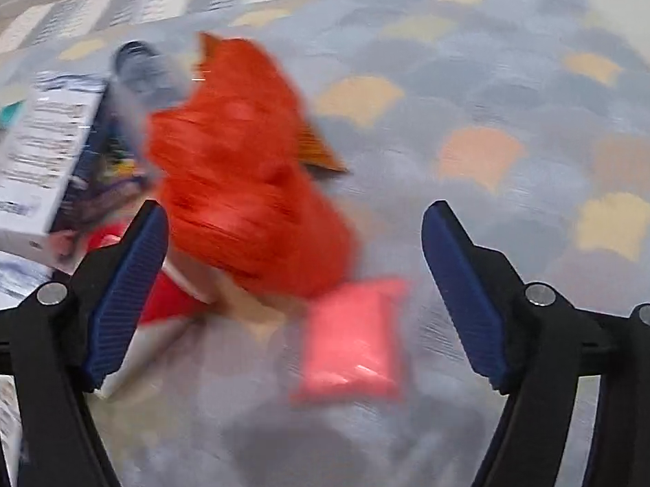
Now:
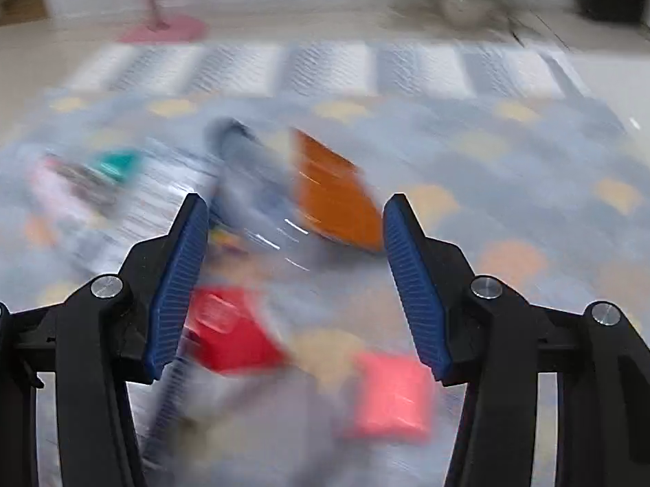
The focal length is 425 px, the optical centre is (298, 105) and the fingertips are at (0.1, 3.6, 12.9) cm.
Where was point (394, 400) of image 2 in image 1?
[354, 346]
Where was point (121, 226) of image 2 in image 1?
[6, 167]
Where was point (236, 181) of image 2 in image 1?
[130, 96]
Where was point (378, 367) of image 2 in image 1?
[329, 307]
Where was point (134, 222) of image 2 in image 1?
[19, 161]
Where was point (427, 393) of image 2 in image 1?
[395, 334]
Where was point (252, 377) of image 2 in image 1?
[172, 324]
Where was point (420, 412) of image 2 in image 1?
[388, 359]
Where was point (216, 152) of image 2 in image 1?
[112, 71]
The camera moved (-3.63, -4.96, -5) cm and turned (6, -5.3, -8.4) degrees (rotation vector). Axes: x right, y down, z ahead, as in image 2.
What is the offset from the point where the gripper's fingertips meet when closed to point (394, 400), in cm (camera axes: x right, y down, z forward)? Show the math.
Same point in image 1: (354, 346)
Lens distortion: too large to triangulate
Depth by eye ~ 18.9 cm
Right of the camera ~ 5.4 cm
Down from the camera ~ 16.4 cm
From the fingertips = (right, down, depth) - fingertips = (5.4, 16.4, 18.9) - (0.1, 3.6, 12.9) = (5.3, 12.8, 6.0) cm
If I closed now, would that point be between the fingertips? no
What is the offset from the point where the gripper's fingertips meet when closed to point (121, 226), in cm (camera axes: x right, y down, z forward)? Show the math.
Same point in image 1: (6, 167)
Lens distortion: too large to triangulate
Depth by eye ~ 25.7 cm
Right of the camera ~ -11.7 cm
Down from the camera ~ 8.1 cm
From the fingertips = (right, down, depth) - fingertips = (-11.7, 8.1, 25.7) - (0.1, 3.6, 12.9) = (-11.8, 4.5, 12.8) cm
If I closed now, would that point be between the fingertips? no
